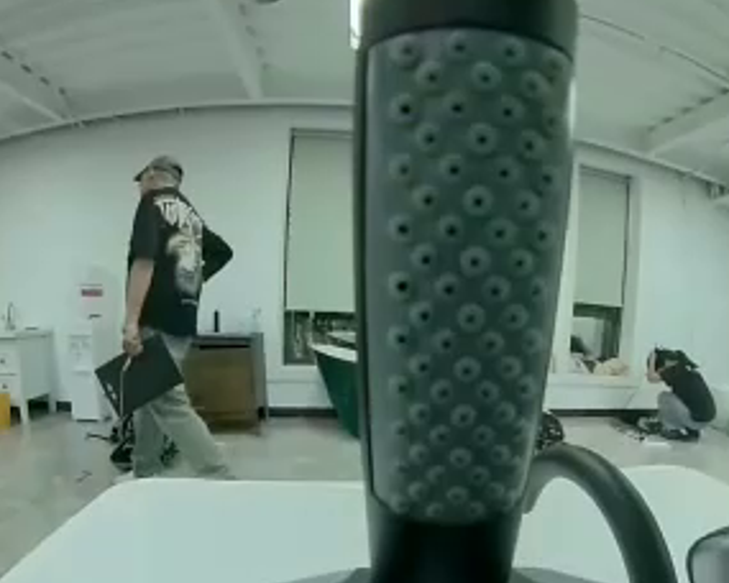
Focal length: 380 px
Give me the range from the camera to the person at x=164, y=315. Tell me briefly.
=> 1.6 m from the camera.
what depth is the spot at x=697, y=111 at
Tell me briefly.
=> 2.5 m from the camera.
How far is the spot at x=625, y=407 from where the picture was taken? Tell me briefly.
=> 3.2 m.
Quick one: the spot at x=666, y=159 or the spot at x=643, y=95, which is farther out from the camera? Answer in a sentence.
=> My answer is the spot at x=666, y=159.
